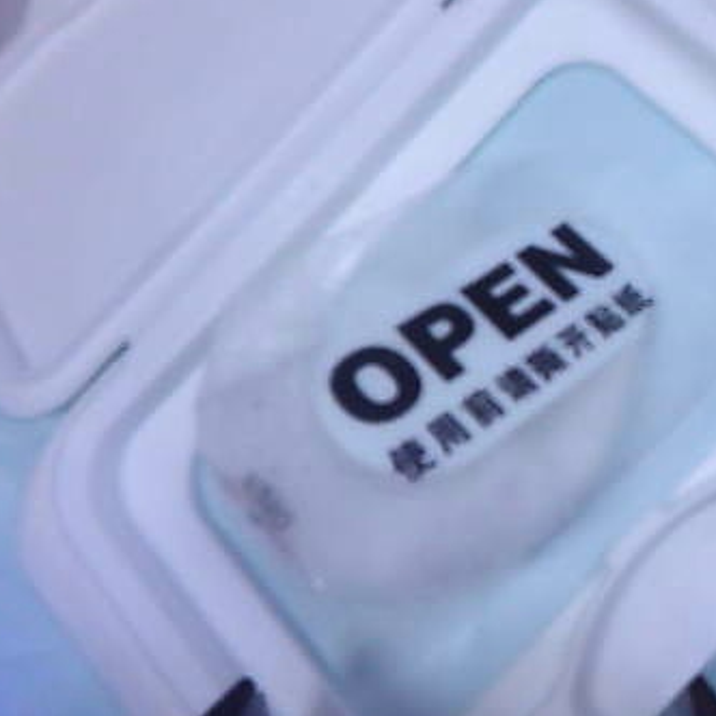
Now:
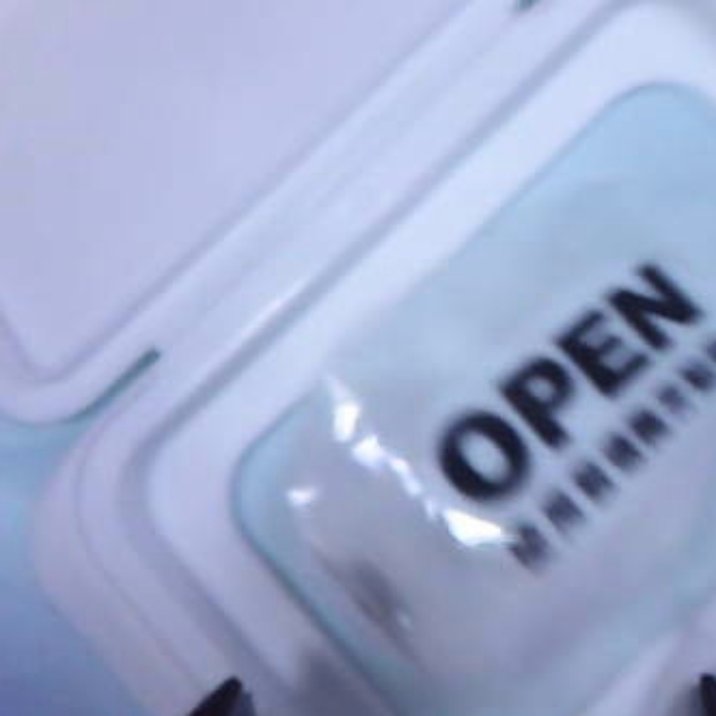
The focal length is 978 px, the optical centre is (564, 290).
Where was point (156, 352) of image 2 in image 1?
[128, 344]
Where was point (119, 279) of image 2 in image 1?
[97, 290]
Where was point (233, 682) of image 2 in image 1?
on the gripper
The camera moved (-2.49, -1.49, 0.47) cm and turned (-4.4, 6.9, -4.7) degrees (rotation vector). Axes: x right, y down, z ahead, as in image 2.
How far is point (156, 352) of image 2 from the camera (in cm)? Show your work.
Match in image 1: (128, 344)
Lens distortion: small
Without the rotation = (128, 344) rotated by (4.4, -6.9, 4.7) degrees = (-22, 227)
Shift in x = -22 - 156 = -178 px
Pixels from centre = -22 - 564 = -586 px
Depth = (focal length * move right - pixels from centre * move ahead) / shift = (978 * (-2.49) - (-586) * 0.47) / (-178) = (-2435.22 - (-275.42)) / (-178) = -2159.8 / (-178) = 12.1 cm
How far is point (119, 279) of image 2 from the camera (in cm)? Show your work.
Match in image 1: (97, 290)
Lens distortion: small
Without the rotation = (97, 290) rotated by (4.4, -6.9, 4.7) degrees = (-55, 166)
Shift in x = -55 - 119 = -174 px
Pixels from centre = -55 - 564 = -619 px
Depth = (focal length * move right - pixels from centre * move ahead) / shift = (978 * (-2.49) - (-619) * 0.47) / (-174) = (-2435.22 - (-290.93)) / (-174) = -2144.29 / (-174) = 12.3 cm
